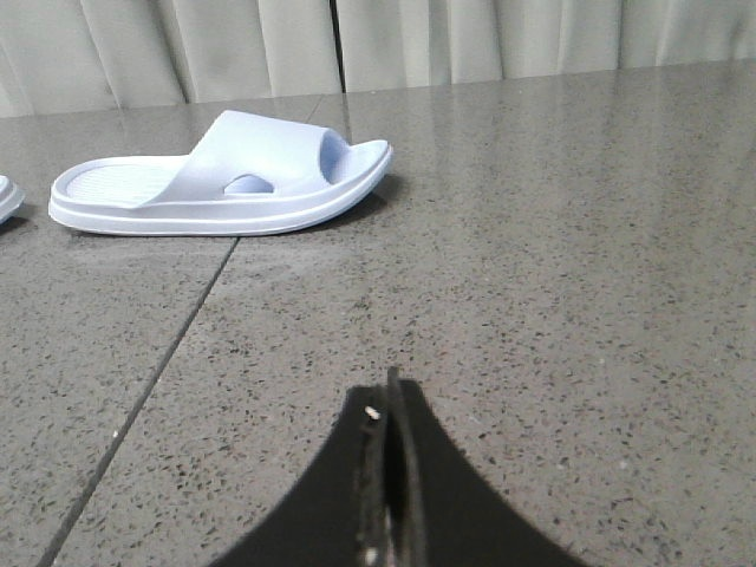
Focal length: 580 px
* **the slipper located at column 258, row 176 end-to-end length:** 230 millimeters.
* **the slipper located at column 258, row 176 range from camera:** 366 millimeters.
